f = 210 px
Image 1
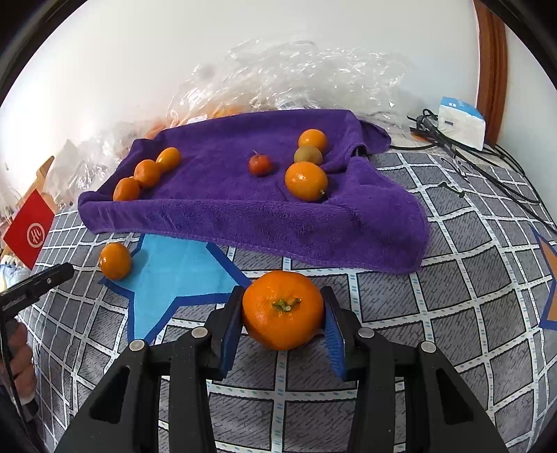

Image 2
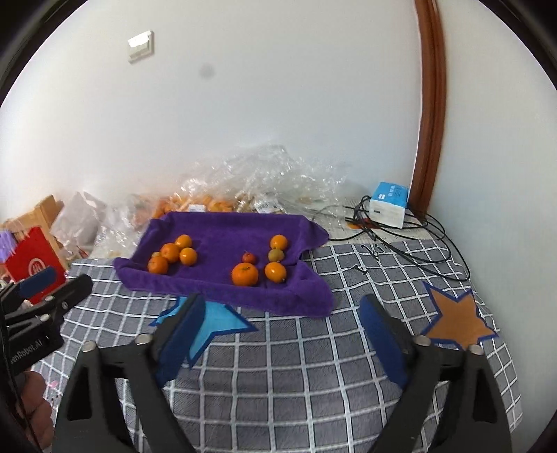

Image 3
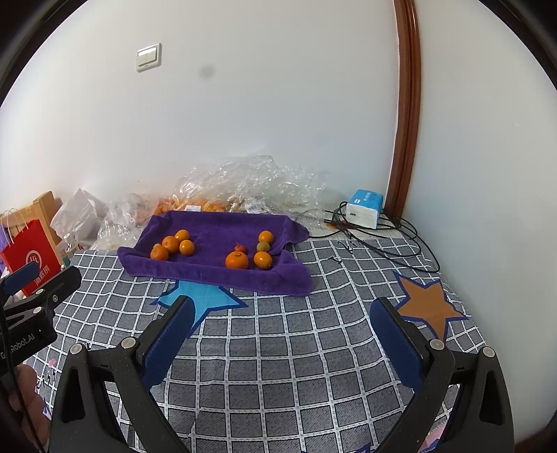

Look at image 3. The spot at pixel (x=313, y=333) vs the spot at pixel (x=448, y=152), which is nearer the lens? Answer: the spot at pixel (x=313, y=333)
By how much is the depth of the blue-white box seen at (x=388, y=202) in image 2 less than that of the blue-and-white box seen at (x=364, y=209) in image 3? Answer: 8.7 centimeters
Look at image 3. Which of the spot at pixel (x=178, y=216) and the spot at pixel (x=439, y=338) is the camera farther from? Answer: the spot at pixel (x=178, y=216)
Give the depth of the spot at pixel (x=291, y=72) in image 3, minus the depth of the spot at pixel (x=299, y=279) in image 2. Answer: 17.0 centimeters
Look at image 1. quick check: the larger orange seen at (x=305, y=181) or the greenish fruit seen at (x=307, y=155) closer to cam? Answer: the larger orange
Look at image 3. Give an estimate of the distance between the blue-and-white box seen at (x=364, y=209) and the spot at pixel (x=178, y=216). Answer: about 49.5 centimeters
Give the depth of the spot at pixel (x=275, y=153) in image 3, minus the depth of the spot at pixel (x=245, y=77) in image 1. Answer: 28.7 centimeters
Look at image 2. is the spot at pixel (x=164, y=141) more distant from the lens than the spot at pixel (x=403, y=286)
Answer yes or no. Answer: yes
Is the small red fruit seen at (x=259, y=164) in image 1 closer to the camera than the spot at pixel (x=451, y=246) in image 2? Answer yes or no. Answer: yes
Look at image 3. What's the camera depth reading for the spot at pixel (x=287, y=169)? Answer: about 56.6 centimeters
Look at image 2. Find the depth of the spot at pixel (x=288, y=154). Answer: about 53.6 centimeters
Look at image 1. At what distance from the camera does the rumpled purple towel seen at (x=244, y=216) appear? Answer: about 13.7 centimeters
